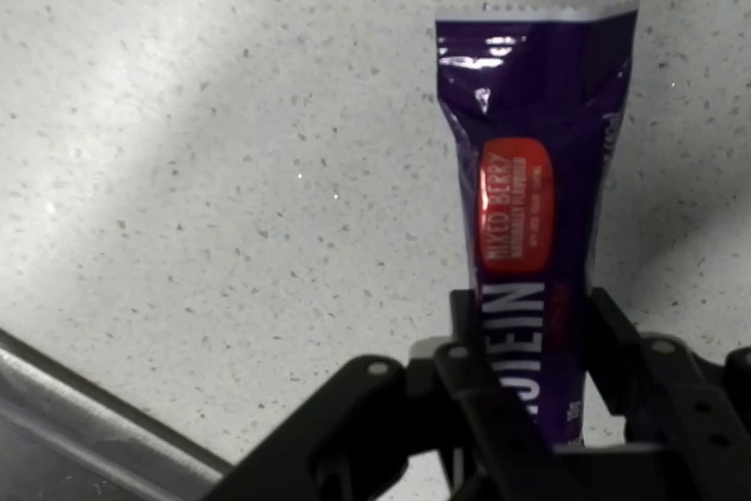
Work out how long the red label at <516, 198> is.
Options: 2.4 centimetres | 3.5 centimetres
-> 3.5 centimetres
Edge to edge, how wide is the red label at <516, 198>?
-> 1.9 centimetres.
